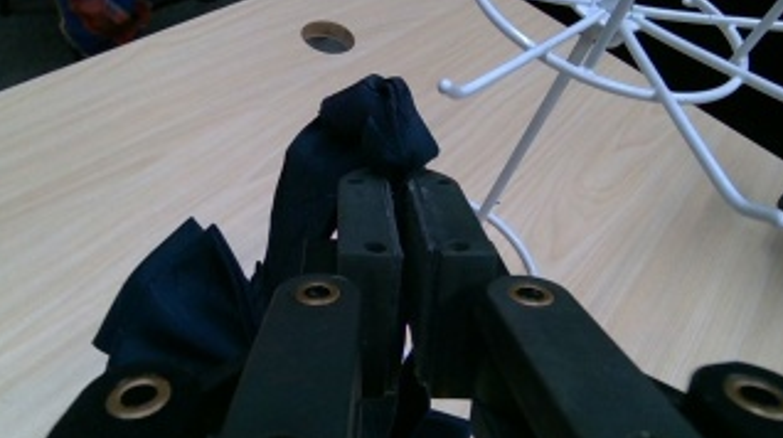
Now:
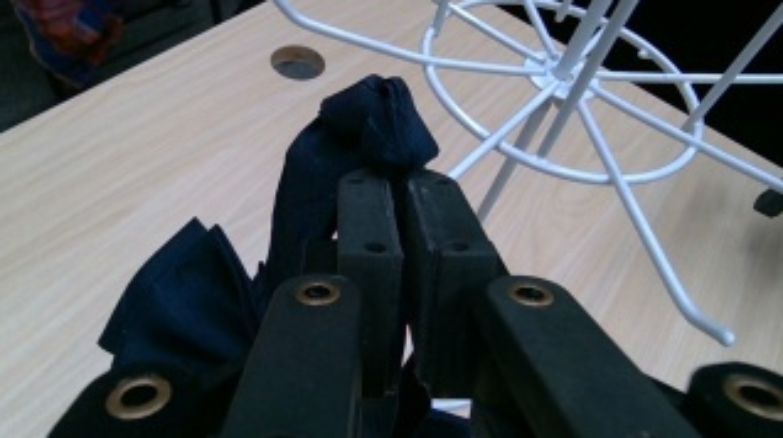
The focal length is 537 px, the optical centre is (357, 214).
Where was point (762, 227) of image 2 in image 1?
out of view
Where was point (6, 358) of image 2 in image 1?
[25, 285]
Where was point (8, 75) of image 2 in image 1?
[35, 54]
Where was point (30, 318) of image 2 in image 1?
[52, 251]
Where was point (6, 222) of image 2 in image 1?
[34, 160]
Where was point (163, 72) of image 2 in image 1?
[196, 35]
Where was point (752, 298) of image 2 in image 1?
[772, 296]
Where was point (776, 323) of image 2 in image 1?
out of view
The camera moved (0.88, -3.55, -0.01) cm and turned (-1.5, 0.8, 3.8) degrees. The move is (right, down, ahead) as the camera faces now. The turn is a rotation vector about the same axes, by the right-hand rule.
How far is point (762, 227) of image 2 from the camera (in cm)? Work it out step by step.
Same point in image 1: out of view, so can't triangulate
Estimated depth: about 46.8 cm
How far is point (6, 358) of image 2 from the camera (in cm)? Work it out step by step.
Same point in image 1: (25, 285)
Lens distortion: small
Corrected for the turn = (25, 285) rotated by (1.5, -0.8, -3.8) degrees = (21, 293)
Parallax in y = 293 - 358 = -65 px
Pixels from centre = 293 - 214 = 79 px
Depth = (focal length * move down - pixels from centre * move ahead) / parallax = (537 * (-3.55) - 79 * (-0.01)) / (-65) = (-1906.35 - (-0.79)) / (-65) = -1905.56 / (-65) = 29.3 cm
